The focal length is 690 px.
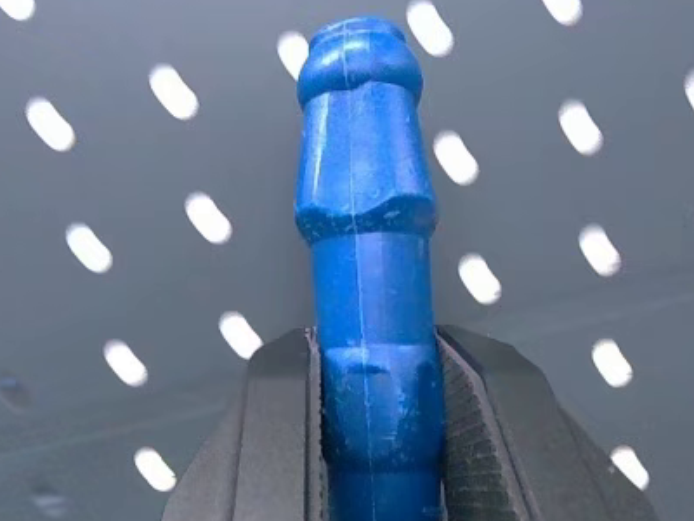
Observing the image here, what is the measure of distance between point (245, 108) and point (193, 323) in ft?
0.14

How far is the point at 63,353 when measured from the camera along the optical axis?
5.24 inches

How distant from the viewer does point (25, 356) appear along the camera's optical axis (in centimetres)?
13.3

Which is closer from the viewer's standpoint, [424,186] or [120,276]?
[424,186]

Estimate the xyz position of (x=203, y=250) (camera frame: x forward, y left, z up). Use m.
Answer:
(0.131, 0.028, 0.002)

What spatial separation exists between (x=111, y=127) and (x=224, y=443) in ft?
0.26

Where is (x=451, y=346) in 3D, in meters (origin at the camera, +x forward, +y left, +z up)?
(0.090, -0.014, -0.011)

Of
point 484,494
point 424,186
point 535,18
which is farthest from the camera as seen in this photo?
point 535,18

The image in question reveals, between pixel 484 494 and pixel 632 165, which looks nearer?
pixel 484 494

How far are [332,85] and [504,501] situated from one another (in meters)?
0.06

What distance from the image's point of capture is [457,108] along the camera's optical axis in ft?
0.42

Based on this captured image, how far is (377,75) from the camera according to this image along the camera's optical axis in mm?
96

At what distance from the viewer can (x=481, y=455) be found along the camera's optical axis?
72 millimetres

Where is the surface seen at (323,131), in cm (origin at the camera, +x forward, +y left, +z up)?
(9.5, 0.3, 1.8)

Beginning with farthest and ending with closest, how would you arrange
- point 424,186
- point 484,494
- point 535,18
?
point 535,18 → point 424,186 → point 484,494

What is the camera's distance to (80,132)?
12.7cm

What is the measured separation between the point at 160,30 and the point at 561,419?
98 mm

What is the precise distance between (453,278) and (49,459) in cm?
8.9

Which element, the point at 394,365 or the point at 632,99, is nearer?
the point at 394,365

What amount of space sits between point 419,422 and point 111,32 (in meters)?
0.09

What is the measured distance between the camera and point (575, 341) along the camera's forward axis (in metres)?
0.13

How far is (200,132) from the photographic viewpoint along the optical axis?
0.13m

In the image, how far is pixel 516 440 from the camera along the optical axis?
0.226 ft
